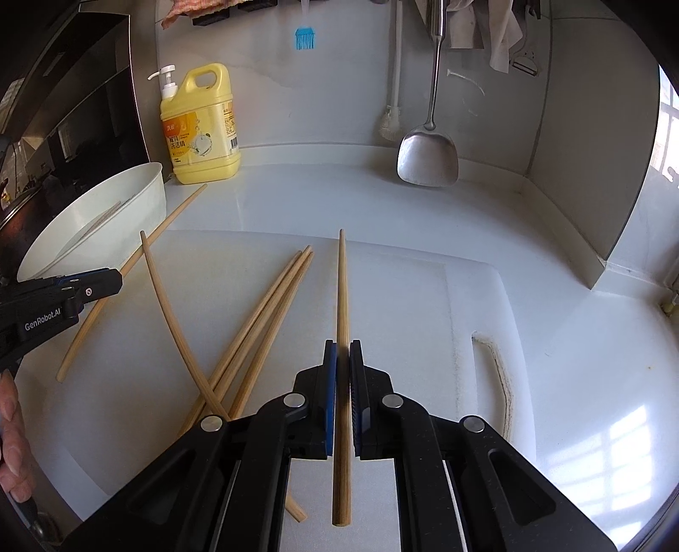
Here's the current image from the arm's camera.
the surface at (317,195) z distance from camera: 33.9 centimeters
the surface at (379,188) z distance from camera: 35.6 centimeters
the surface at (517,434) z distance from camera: 11.9 centimeters
